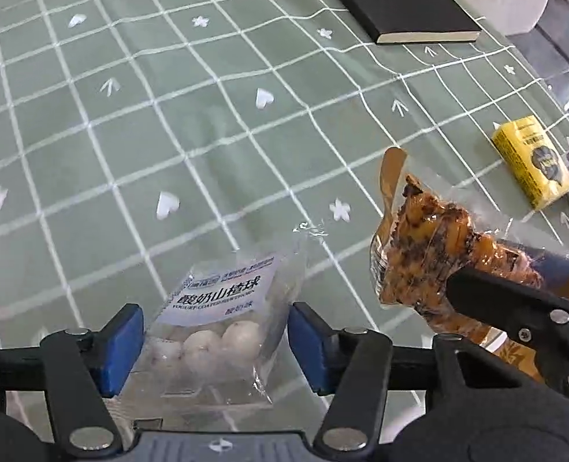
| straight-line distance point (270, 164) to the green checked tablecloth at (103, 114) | 12 centimeters |
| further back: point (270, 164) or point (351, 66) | Point (351, 66) |
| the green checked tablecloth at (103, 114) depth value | 26 centimeters |
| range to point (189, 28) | 31 centimeters |
